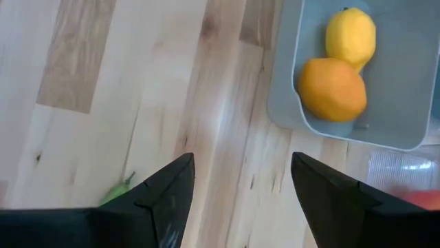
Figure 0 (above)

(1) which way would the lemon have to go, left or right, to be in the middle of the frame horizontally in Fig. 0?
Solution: Left.
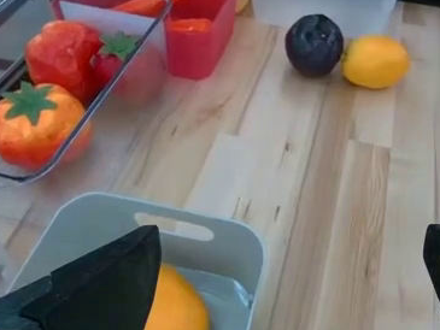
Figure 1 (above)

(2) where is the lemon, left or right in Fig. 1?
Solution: Right.
